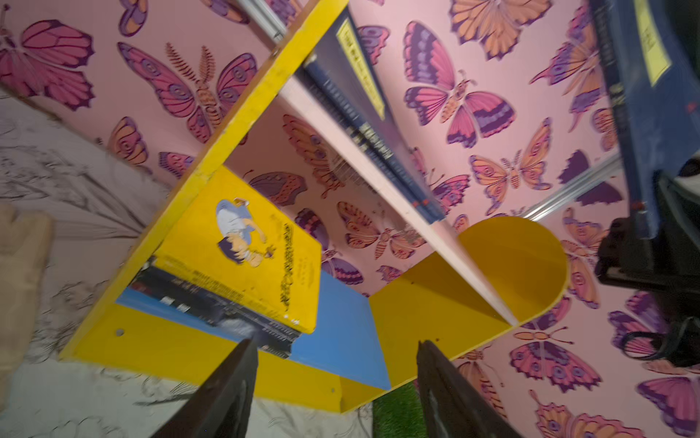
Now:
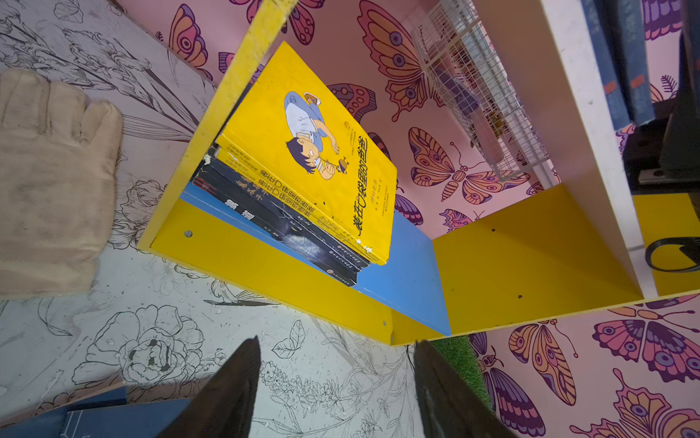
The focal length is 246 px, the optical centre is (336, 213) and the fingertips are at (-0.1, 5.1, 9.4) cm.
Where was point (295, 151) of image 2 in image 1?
[225, 248]
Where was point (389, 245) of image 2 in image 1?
[315, 314]
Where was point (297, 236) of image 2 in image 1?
[232, 319]
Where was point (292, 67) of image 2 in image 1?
[225, 180]
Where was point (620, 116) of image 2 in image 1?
[428, 218]
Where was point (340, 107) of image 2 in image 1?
[267, 203]
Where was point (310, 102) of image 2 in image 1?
[239, 205]
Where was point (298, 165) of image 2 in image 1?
[228, 260]
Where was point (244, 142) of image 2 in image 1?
[179, 250]
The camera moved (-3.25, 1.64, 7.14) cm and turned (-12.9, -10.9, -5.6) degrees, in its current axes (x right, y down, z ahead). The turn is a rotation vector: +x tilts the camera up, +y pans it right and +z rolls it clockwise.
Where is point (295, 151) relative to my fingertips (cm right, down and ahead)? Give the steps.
Same point in image 1: (225, 248)
Lens distortion: small, but non-square pixels can throw off triangulation
Depth by eye: about 23.0 cm
Right of the camera: about -3.8 cm
Down from the camera: about -5.5 cm
From the fingertips = (right, down, depth) - fingertips = (-3.8, -5.5, 23.0) - (-0.1, 5.1, 9.4) = (-3.7, -10.6, 13.6) cm
Is that point where the fingertips would close? no
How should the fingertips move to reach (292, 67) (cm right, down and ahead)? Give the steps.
Same point in image 1: (225, 180)
Lens distortion: small, but non-square pixels can throw off triangulation
Depth by eye: about 25.6 cm
Right of the camera: about -4.5 cm
Down from the camera: about -14.3 cm
From the fingertips = (right, down, depth) - fingertips = (-4.5, -14.3, 25.6) - (-0.1, 5.1, 9.4) = (-4.4, -19.4, 16.2) cm
Is that point where the fingertips would close? no
